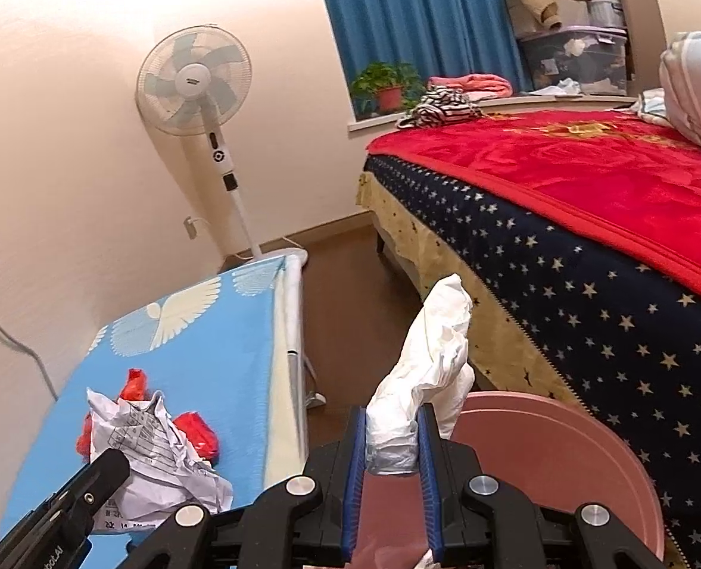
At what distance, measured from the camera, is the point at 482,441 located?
0.958 ft

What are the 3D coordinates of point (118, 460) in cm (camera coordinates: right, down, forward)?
(-12.5, 8.6, 14.7)

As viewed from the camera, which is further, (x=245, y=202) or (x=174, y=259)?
(x=245, y=202)

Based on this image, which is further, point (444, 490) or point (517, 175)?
point (517, 175)

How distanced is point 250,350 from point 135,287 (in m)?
0.67

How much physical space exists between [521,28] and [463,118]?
1.68m

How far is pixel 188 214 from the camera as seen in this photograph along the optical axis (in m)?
1.42

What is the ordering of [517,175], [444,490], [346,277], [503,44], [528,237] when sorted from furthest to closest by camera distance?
[503,44], [346,277], [517,175], [528,237], [444,490]

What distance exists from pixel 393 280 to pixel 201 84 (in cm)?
100.7

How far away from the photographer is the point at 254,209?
1.64 metres

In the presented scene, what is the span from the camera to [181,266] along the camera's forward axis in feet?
4.05

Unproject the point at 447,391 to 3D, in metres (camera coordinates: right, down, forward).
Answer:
(0.036, 0.040, 0.130)

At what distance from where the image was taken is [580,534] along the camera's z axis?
1.86 inches

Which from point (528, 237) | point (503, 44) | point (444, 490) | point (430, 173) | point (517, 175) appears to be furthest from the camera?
point (503, 44)

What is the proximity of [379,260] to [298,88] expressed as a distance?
2.821 ft

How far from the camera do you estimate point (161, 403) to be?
0.649 feet

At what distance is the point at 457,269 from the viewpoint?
1.603 ft

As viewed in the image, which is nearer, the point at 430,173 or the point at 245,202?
the point at 430,173

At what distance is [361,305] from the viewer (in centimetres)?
118.9

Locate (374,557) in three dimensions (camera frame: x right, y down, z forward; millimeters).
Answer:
(16, 261, 280)

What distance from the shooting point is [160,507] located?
153 mm

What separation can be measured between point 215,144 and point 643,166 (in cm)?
139.8

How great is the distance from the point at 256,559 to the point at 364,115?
1922mm
